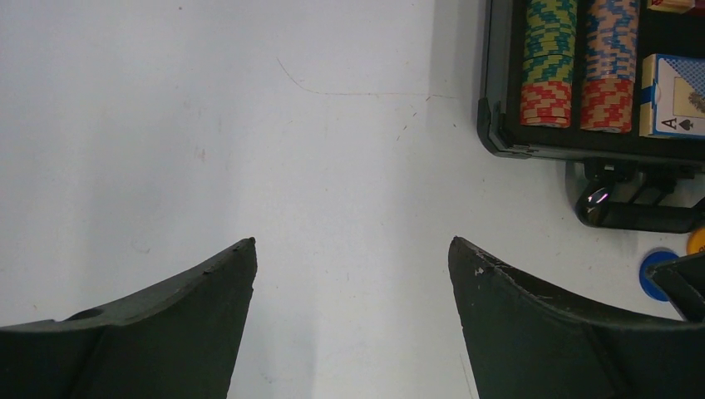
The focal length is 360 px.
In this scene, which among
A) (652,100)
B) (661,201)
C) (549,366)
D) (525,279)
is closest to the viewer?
(549,366)

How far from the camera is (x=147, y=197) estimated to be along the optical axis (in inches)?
11.87

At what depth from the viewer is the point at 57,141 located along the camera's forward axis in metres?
0.29

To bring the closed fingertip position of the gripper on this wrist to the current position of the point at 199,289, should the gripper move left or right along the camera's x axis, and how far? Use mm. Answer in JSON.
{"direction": "left", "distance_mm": 39}

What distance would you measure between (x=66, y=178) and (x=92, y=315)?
29.3cm

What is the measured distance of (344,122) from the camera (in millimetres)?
319

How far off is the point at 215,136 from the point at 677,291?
1.339ft

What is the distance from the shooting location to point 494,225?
0.33 metres

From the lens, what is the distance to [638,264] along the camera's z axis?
0.35 meters

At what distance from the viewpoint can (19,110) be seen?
29.2 cm

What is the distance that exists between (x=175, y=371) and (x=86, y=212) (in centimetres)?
28.4

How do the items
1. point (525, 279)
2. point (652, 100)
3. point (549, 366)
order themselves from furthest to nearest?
1. point (652, 100)
2. point (525, 279)
3. point (549, 366)

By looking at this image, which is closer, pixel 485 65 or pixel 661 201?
pixel 485 65

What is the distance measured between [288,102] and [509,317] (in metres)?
0.27

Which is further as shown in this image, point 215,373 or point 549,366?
point 215,373

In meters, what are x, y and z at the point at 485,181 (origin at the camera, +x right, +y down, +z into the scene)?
(0.121, -0.017, 0.332)

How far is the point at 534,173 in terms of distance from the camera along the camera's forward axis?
0.34 metres

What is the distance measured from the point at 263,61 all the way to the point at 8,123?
213 mm

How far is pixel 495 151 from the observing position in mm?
309

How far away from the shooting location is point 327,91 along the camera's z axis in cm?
31.8

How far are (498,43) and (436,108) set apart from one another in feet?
0.24

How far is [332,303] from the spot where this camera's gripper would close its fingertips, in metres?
0.18

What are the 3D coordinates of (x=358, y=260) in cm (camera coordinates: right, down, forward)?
(0.3, 5.4, 31.9)

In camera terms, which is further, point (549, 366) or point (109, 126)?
point (109, 126)

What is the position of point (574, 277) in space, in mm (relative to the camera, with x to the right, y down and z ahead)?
(210, 74, 340)

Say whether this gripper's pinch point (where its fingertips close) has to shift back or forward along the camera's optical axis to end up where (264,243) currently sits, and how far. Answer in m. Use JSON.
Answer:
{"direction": "forward", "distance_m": 0.162}

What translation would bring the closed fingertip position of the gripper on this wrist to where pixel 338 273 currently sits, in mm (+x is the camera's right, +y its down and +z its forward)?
(-13, 46, 168)
